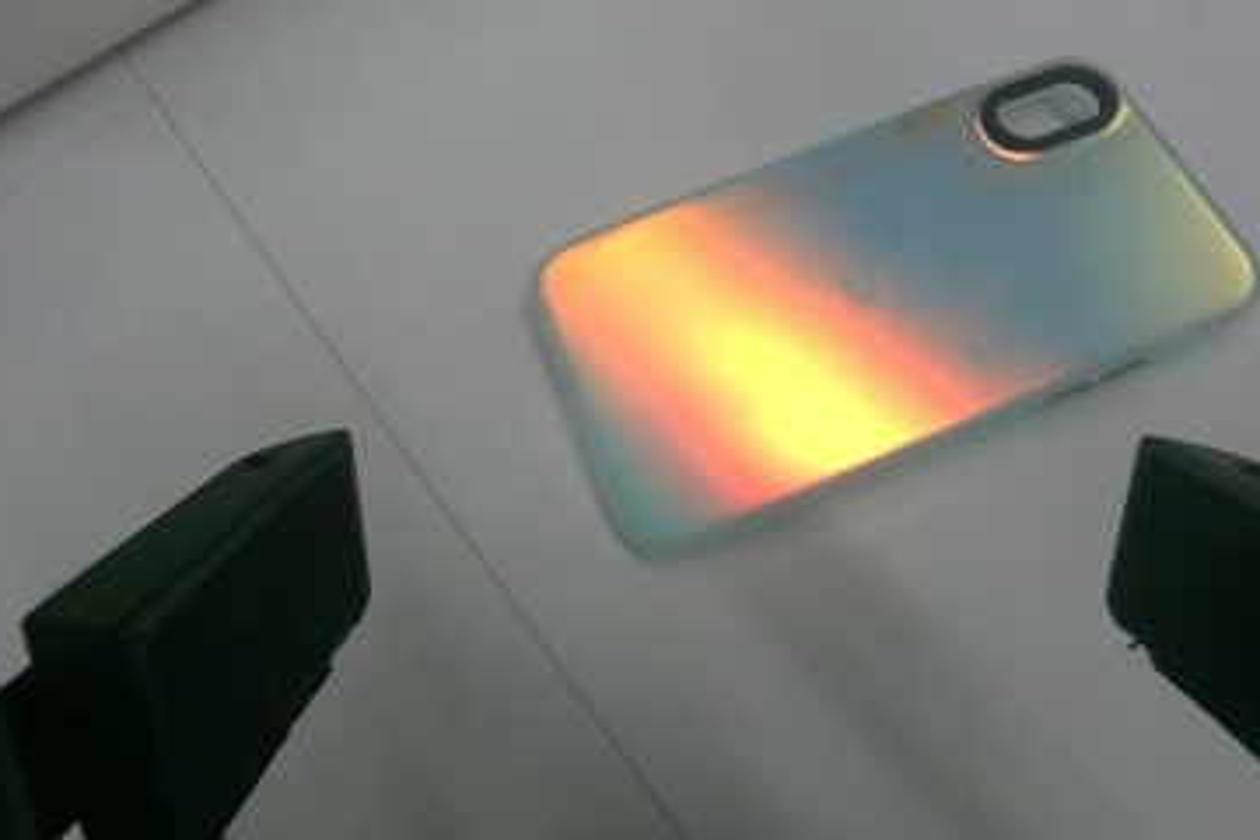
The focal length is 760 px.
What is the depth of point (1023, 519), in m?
0.16
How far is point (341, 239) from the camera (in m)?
0.19
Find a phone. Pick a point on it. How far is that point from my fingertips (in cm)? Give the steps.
Where the fingertips would meet: pixel (724, 463), depth ≈ 11.2 cm
Phone: pixel (929, 274), depth ≈ 17.4 cm
Forward = object depth - fingertip depth = 17.4 - 11.2 = 6.2 cm
Right of the fingertips ≈ 5.2 cm
Down from the fingertips ≈ -4.0 cm
Distance = √(forward² + right² + down²) = √(6.2² + 5.2² + (-4.0)²) = 9.0 cm
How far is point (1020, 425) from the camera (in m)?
0.16
